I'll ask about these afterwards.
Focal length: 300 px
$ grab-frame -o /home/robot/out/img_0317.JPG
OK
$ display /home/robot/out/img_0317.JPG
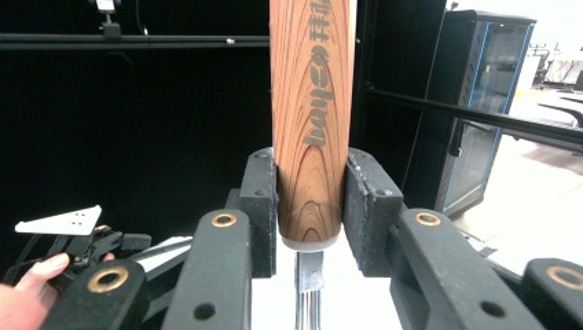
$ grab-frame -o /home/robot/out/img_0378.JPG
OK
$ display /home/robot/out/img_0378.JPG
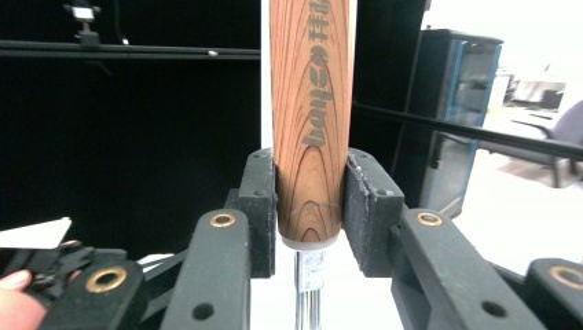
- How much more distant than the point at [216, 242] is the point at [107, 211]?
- 955 mm
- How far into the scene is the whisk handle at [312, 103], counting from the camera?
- 86 mm
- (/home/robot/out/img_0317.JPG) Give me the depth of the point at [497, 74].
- 1503 mm
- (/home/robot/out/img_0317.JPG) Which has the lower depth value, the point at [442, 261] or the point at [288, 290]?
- The point at [442, 261]
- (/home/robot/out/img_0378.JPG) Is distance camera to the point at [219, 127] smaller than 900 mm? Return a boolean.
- False
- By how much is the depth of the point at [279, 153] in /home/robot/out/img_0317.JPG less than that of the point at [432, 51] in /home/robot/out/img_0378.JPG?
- 1208 mm
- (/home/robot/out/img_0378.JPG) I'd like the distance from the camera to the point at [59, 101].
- 868 mm
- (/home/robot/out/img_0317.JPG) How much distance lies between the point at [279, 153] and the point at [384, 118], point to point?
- 1459 mm
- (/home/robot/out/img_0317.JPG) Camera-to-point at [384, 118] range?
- 1460 mm
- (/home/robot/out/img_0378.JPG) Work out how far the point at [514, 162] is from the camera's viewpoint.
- 3141 mm
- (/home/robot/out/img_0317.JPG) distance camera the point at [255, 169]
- 91 mm
